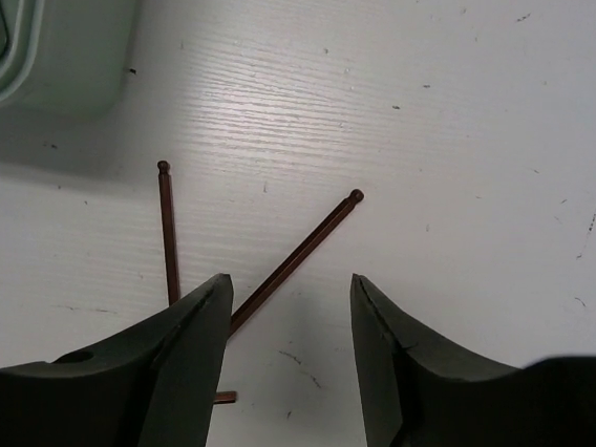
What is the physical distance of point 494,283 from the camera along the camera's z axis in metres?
0.249

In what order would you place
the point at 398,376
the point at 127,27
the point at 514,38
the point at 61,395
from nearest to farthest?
the point at 61,395, the point at 398,376, the point at 127,27, the point at 514,38

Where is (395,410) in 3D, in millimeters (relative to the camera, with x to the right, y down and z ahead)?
(20, 38, 81)

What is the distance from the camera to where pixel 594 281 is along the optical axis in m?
0.252

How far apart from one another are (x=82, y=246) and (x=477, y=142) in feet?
0.787

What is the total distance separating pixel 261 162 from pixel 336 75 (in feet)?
0.216

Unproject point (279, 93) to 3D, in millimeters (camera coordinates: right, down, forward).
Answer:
(-10, -74, 238)

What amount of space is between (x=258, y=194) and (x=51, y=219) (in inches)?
4.66

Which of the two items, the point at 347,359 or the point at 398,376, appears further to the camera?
the point at 347,359

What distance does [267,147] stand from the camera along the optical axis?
0.239 metres

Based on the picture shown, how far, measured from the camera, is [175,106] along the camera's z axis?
23.6 centimetres

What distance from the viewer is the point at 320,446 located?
0.824 feet

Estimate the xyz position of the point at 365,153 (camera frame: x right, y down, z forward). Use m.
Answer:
(0.040, -0.041, 0.242)

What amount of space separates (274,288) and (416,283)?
8.6 centimetres

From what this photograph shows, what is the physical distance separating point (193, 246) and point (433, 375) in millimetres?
198

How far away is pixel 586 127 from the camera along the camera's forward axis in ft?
0.809

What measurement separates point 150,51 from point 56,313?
159mm

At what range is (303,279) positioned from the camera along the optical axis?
0.802ft

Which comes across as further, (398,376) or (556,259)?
(556,259)

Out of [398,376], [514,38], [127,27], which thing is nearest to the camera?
[398,376]

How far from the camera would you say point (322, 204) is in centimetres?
24.2

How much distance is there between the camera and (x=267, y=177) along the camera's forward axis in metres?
0.240

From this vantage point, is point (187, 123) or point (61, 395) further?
point (187, 123)
